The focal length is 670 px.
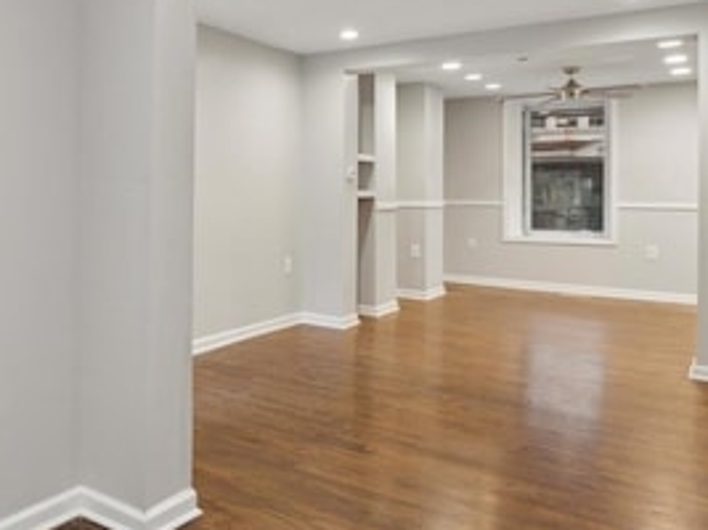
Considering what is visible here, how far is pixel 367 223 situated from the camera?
712 cm

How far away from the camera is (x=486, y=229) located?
9793 millimetres

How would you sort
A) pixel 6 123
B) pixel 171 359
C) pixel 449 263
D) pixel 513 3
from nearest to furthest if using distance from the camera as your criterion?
pixel 6 123 < pixel 171 359 < pixel 513 3 < pixel 449 263

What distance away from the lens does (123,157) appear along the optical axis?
7.75 feet

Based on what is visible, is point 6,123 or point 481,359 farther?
point 481,359

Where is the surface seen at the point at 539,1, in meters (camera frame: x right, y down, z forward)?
(1.19, -1.82, 4.94)

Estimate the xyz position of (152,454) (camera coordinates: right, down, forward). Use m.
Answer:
(-0.76, 0.70, 2.46)

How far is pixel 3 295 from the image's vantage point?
2.19 metres

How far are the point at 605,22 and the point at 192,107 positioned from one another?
3902 millimetres

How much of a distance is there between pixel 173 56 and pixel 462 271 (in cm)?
795

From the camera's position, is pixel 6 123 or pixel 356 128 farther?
pixel 356 128

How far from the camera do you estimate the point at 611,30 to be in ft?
17.7

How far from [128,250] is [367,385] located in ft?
8.58

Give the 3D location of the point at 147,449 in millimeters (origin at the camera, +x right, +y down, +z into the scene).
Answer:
(-771, 677, 2443)

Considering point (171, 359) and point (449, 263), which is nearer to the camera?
point (171, 359)

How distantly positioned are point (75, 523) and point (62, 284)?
2.99 ft

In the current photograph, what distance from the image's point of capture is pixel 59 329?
2445 mm

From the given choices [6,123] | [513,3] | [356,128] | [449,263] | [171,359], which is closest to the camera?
[6,123]

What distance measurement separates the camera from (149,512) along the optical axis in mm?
2466

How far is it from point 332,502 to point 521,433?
142cm

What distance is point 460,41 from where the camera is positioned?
19.2 ft

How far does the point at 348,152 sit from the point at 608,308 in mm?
3617

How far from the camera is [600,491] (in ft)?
11.2
